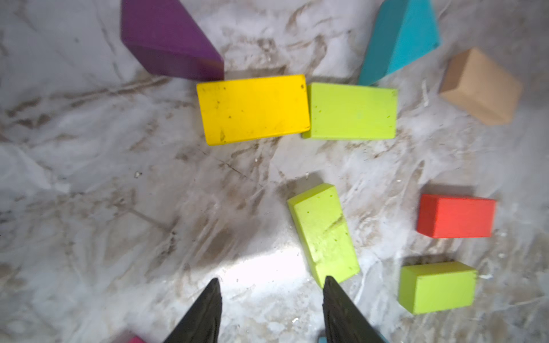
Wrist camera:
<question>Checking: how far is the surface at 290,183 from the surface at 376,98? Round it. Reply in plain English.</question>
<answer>The 3D distance between the surface at 290,183 and the surface at 376,98 comes to 7cm.</answer>
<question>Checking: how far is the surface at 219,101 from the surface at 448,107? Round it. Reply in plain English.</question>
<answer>The 3D distance between the surface at 219,101 and the surface at 448,107 comes to 17cm.</answer>
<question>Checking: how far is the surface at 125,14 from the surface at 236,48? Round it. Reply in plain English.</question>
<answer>The 3D distance between the surface at 125,14 and the surface at 236,48 comes to 5cm.</answer>
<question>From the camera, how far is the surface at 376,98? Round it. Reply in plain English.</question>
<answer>From where the picture was taken, the surface at 376,98 is about 12cm away.</answer>
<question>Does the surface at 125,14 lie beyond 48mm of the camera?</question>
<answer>yep</answer>
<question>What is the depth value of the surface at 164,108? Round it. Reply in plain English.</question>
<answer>In this image, the depth of the surface at 164,108 is roughly 11cm.</answer>
